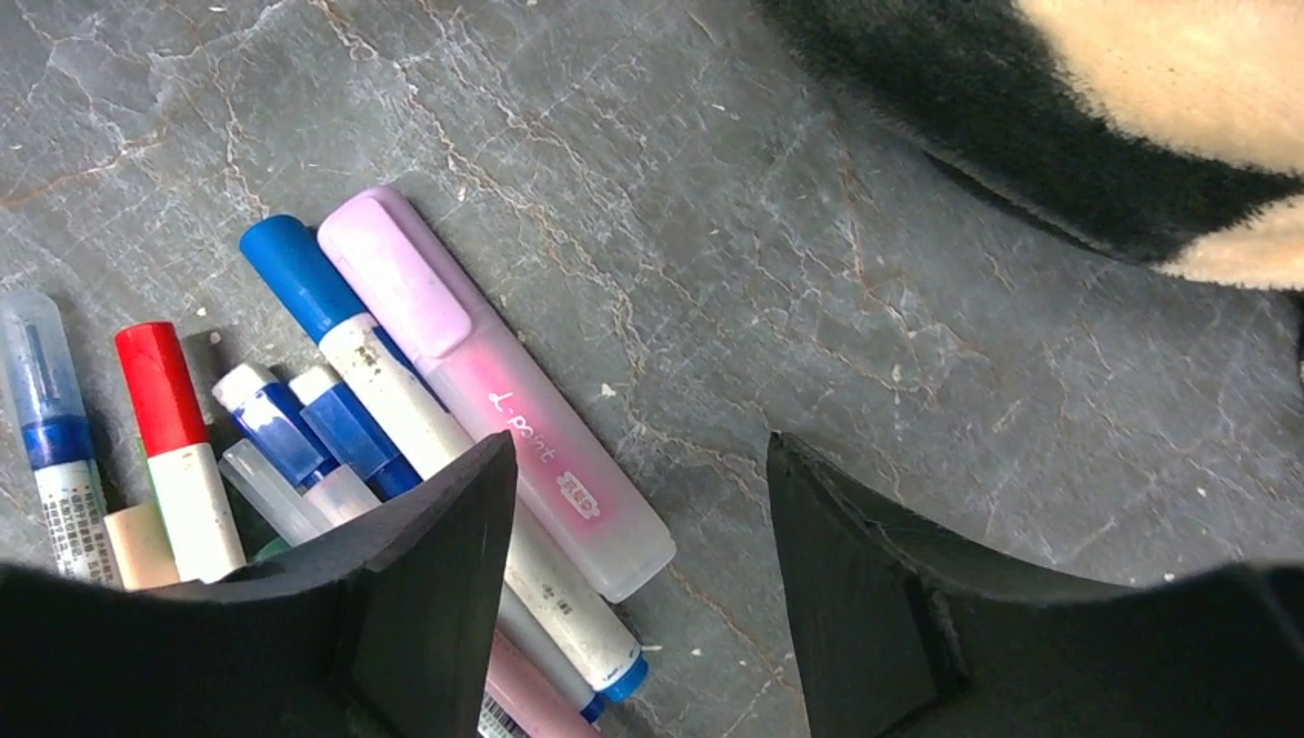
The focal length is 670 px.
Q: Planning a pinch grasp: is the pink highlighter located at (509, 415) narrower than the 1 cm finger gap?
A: No
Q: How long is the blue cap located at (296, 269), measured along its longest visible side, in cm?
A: 3 cm
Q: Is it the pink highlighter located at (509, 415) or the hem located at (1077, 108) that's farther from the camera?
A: The pink highlighter
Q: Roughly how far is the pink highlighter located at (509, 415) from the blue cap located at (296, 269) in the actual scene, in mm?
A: 61 mm
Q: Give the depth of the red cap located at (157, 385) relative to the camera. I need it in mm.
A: 151 mm
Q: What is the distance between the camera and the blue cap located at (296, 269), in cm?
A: 16 cm
